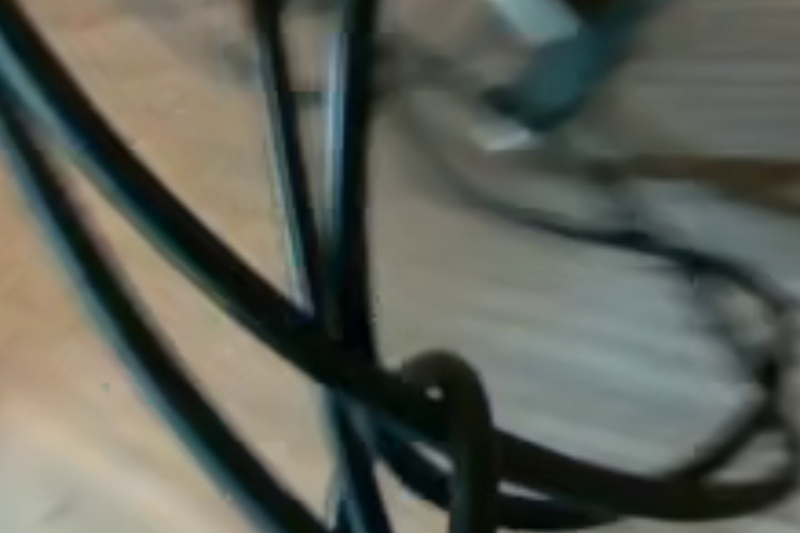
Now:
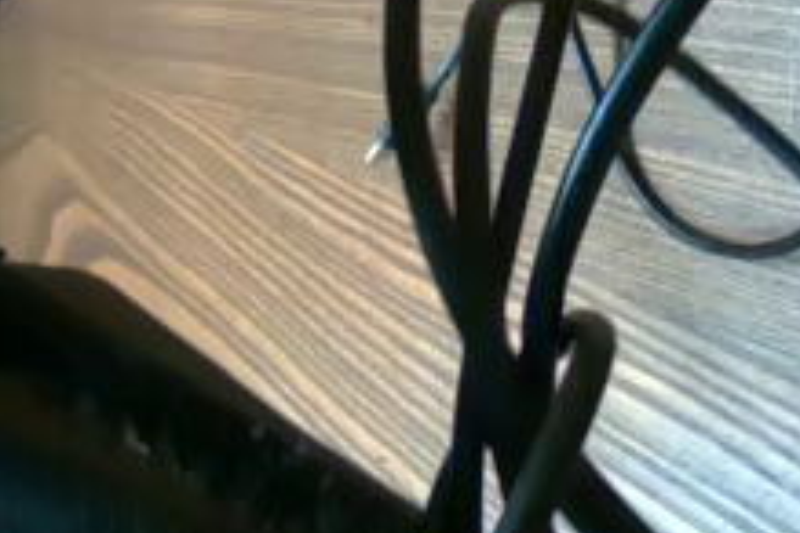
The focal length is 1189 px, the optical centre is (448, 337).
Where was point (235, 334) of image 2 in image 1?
[2, 326]
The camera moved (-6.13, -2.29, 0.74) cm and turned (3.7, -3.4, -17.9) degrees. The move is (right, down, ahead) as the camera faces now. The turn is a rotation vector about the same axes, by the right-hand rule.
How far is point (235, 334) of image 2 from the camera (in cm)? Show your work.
Same point in image 1: (2, 326)
Lens distortion: small
Without the rotation = (2, 326) rotated by (-3.7, 3.4, 17.9) degrees = (93, 278)
Shift in x = 93 − 235 = -142 px
Pixels from centre = 93 − 448 = -355 px
Depth = (focal length × move right − pixels from centre × move ahead) ÷ shift = (1189 × (-6.13) − (-355) × 0.74) ÷ (-142) = (-7288.57 − (-262.7)) ÷ (-142) = -7025.87 ÷ (-142) = 49.5 cm
